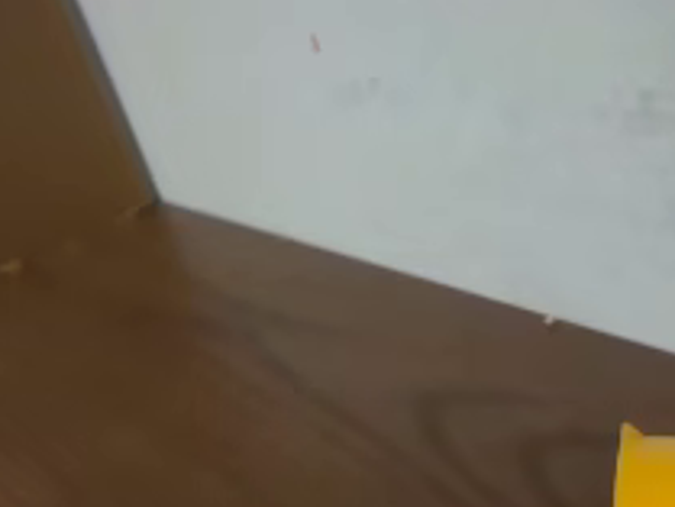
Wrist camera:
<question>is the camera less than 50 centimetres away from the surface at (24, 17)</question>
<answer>no</answer>
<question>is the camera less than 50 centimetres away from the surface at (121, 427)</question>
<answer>no</answer>
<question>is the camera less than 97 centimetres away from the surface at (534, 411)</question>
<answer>yes</answer>
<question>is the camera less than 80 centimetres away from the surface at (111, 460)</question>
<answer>yes</answer>
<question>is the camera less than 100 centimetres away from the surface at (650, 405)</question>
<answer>yes</answer>
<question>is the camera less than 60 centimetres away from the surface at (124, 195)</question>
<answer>no</answer>
